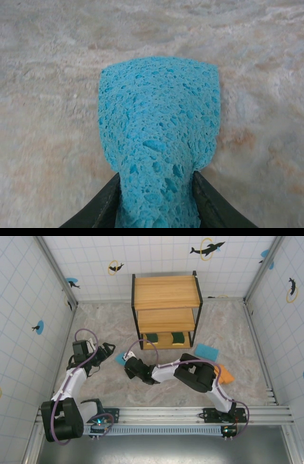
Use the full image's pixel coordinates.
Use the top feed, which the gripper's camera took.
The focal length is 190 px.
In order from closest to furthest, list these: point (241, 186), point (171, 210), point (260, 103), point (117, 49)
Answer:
point (171, 210), point (241, 186), point (260, 103), point (117, 49)

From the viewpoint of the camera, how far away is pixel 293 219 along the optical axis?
0.087 meters

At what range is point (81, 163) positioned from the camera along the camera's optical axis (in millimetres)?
109

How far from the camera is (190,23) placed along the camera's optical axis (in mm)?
158

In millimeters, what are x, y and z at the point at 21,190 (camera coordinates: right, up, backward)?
(-76, -43, -105)

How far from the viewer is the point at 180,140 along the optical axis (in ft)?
0.275

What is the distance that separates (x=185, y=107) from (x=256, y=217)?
0.064m

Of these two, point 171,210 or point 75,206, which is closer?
point 171,210

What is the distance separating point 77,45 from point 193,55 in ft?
0.322

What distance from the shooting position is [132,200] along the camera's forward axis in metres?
0.070

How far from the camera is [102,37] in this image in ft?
0.525

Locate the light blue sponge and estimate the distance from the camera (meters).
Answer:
(159, 123), 0.084 meters

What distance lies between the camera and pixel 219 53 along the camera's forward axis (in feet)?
0.457

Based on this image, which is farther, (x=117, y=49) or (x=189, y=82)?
(x=117, y=49)

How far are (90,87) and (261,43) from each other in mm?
132

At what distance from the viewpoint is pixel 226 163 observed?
0.334 feet

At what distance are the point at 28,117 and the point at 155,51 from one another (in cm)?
10.4

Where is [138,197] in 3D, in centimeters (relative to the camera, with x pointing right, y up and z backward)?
(-0.6, -3.1, -6.8)
